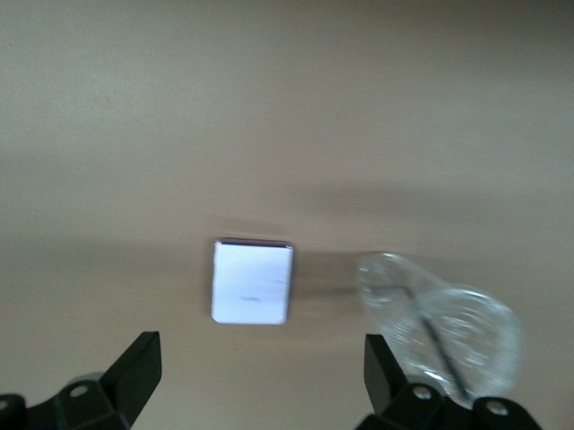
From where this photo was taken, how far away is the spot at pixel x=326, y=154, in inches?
Roughly 13.6 in.
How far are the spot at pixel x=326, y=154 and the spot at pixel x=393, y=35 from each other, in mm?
Roughly 127 mm.
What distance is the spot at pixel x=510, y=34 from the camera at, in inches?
Roughly 13.1 in.
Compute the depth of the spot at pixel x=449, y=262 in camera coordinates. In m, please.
Roughly 0.377 m.
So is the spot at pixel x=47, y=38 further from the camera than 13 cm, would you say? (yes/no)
Yes.
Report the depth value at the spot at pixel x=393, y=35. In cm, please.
Roughly 32.6 cm.
